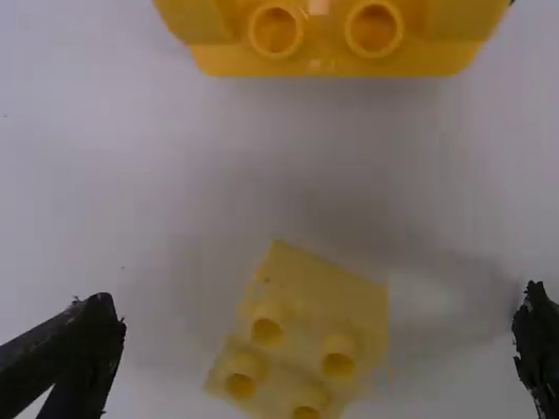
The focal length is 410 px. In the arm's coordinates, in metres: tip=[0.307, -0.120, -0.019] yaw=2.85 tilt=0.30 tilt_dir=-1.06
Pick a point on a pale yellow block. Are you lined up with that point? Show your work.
Pale yellow block: at (306, 336)
Spot straight below the gripper: (314, 319)
Offset right in the picture ≈ 0.000 m
Offset up in the picture ≈ 0.000 m
Picture right, in the arm's axes = (cos(yaw), sin(yaw)) = (cos(2.85), sin(2.85)) = (-0.958, 0.287)
Picture up, in the arm's axes = (-sin(yaw), cos(yaw)) = (-0.287, -0.958)
Move = offset right × picture right + offset up × picture up = 0.000 × (-0.958, 0.287) + 0.000 × (-0.287, -0.958) = (0.000, 0.000) m
New position = tip + move = (0.307, -0.120) + (0.000, 0.000) = (0.307, -0.120) m
Distance to move = √(0.000² + 0.000²) = 0.000 m
Lined up (within 0.02 m)? 0.000 < 0.02, so yes
